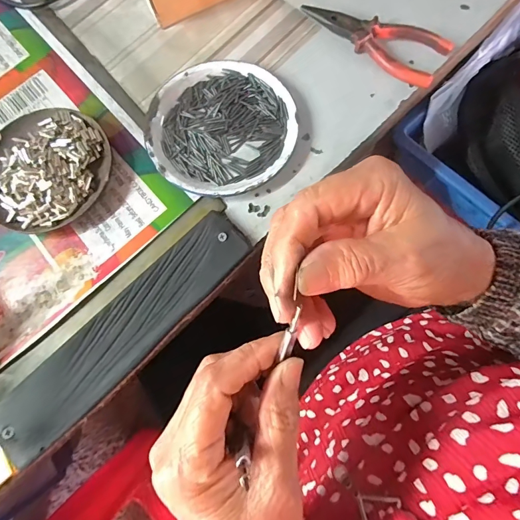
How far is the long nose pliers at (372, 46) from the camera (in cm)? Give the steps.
Opposite edges: (301, 9), (433, 75)
Physical size parallel to the image plane: about 14.4 cm
Size in the image = sqrt((433 - 301)^2 + (75 - 9)^2) = 148 px
Focal length: about 380 px
Distance = focal length * physical size / size in the image = 380 * 14.4 / 148 = 37.0 cm
